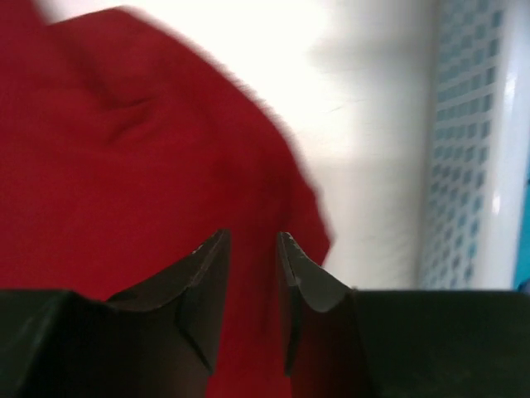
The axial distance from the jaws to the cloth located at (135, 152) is 6.0 centimetres.
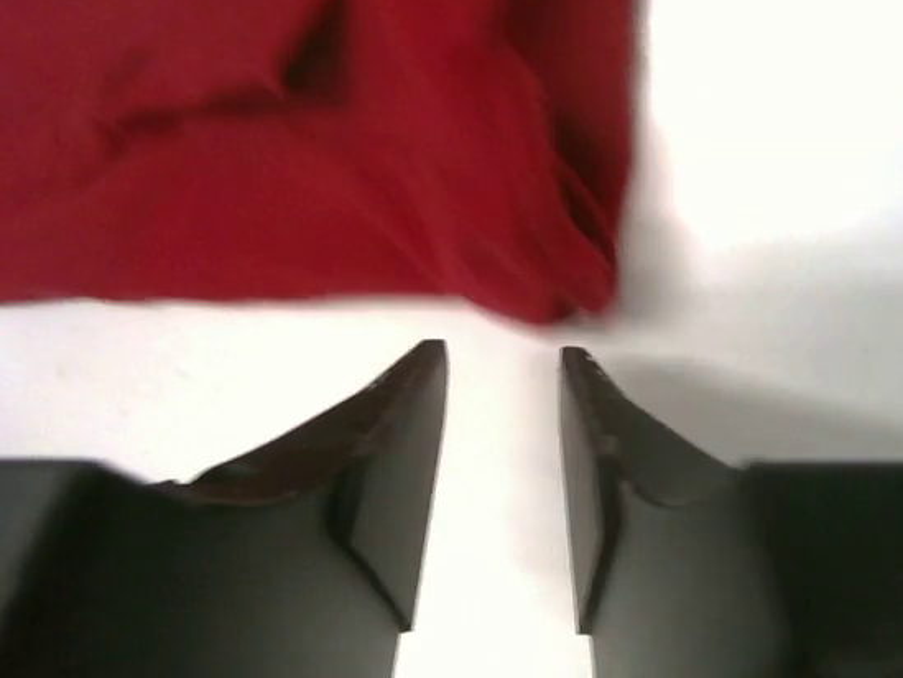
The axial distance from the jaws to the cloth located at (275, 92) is 9.5 centimetres.
